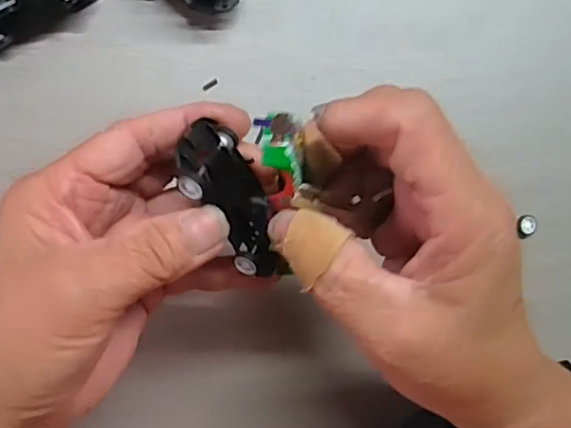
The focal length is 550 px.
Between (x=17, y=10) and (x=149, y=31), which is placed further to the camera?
(x=149, y=31)

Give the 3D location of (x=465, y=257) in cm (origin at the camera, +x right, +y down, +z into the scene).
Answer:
(5.4, 1.3, 16.7)

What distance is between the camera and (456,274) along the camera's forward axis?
0.168 m

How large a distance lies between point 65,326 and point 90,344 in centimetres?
1.0

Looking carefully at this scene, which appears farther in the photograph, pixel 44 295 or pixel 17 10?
pixel 17 10

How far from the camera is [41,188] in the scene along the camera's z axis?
0.600 feet

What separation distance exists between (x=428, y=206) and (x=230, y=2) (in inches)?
6.31

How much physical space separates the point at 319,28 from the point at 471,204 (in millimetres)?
163

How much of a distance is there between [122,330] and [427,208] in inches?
4.67

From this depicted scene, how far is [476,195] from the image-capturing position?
16.5 centimetres

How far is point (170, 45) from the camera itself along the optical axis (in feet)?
0.908

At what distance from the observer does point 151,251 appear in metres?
0.177

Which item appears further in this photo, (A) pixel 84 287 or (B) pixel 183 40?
(B) pixel 183 40

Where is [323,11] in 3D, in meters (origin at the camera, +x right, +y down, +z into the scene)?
(0.020, -0.107, 0.292)

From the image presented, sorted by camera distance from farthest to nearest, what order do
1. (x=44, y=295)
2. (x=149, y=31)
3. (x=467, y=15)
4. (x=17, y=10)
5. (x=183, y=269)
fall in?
(x=467, y=15) → (x=149, y=31) → (x=17, y=10) → (x=183, y=269) → (x=44, y=295)

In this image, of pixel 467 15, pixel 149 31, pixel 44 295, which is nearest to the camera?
pixel 44 295

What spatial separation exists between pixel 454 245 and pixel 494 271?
1.5cm

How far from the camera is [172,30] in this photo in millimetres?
278

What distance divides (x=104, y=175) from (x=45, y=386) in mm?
71

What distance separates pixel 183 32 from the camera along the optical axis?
10.97 inches

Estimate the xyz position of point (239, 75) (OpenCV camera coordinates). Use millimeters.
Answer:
(-24, -72, 284)

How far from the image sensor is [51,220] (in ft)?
0.590

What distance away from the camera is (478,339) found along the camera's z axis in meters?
0.174
